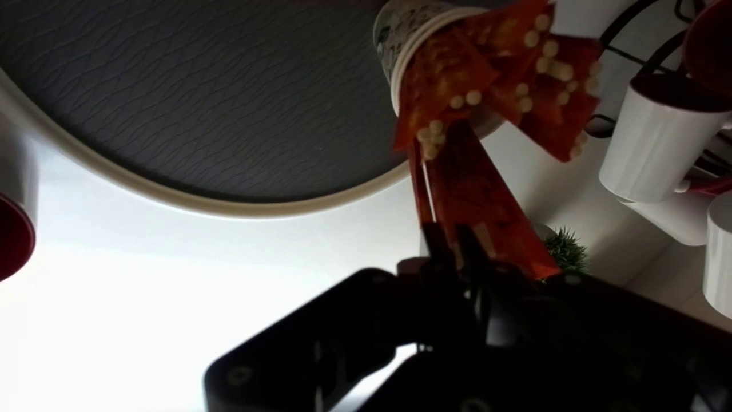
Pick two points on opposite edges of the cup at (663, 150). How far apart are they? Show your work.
True span ≈ 12.4 cm
Opposite edges: (646, 202), (688, 79)
Span in pixels = √((688 - 646)² + (202 - 79)²) = 130 px
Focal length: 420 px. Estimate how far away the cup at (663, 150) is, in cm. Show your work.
Distance = focal length · true span / span in pixels = 420 · 12.4 / 130 = 40.1 cm
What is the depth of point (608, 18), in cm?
46.4
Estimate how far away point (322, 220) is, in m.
0.475
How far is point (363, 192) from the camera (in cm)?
44.6
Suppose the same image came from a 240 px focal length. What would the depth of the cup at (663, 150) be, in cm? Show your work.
Distance = focal length · true span / span in pixels = 240 · 12.4 / 130 = 22.9 cm
